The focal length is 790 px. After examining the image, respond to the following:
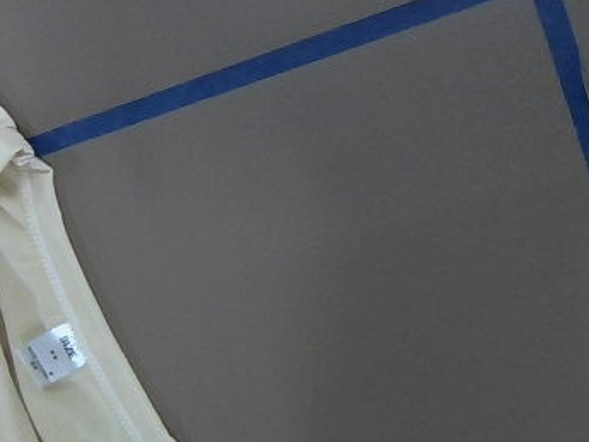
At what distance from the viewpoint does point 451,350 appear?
1.035 ft

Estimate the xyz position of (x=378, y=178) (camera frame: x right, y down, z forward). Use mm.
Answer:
(33, -17, 316)

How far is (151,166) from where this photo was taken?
1.112 ft

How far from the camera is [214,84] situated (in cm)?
32.8

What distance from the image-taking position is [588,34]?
29.1 centimetres

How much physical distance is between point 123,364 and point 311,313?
87mm

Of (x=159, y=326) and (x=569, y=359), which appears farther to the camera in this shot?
(x=159, y=326)

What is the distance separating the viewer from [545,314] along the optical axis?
12.03 inches

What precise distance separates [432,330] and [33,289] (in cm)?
17.5

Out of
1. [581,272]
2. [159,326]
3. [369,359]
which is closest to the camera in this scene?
[581,272]

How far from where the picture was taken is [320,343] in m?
0.328

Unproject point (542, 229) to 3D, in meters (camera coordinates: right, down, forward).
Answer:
(0.094, 0.003, 0.302)

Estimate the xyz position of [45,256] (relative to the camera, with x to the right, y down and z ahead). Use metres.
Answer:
(-0.110, 0.016, 0.350)

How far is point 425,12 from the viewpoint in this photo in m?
0.304

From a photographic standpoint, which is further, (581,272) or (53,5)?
(53,5)

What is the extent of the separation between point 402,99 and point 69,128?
14.7 centimetres

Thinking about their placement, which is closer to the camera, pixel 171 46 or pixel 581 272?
pixel 581 272

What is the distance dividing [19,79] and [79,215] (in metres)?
0.068

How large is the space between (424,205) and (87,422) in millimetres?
174

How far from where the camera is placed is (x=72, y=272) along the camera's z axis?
0.348 meters

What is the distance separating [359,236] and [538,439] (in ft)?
0.337

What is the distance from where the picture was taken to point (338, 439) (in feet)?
1.084

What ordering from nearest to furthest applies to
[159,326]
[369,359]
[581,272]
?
[581,272], [369,359], [159,326]
